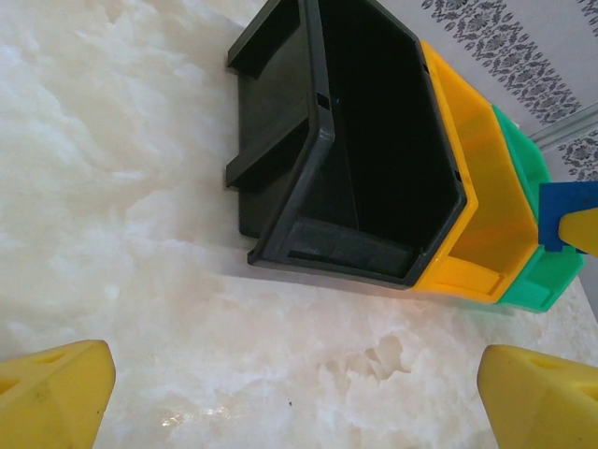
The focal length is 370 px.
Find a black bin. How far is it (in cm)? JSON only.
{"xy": [343, 172], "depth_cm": 28.0}
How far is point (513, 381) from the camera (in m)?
0.080
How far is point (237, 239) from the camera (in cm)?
19.9
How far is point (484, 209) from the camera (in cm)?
32.1
